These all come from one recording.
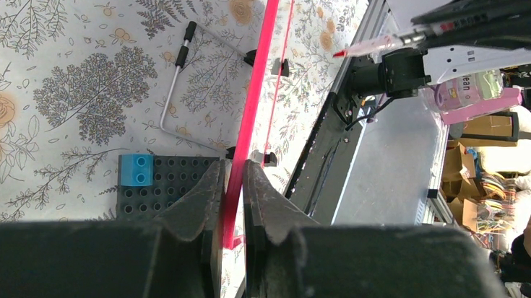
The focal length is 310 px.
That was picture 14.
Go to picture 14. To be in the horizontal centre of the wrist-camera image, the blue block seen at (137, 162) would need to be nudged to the right.
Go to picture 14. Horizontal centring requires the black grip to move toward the right.
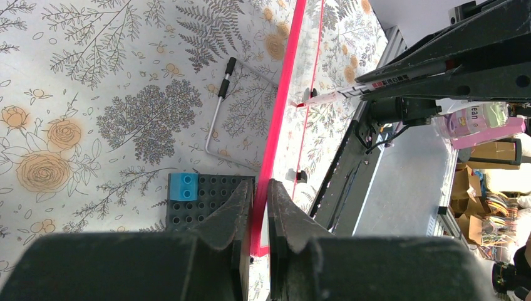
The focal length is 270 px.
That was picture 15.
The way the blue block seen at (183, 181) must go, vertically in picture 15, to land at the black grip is up.
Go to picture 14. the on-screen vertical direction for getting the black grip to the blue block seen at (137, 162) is down
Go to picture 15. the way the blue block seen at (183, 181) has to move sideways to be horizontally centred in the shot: right.
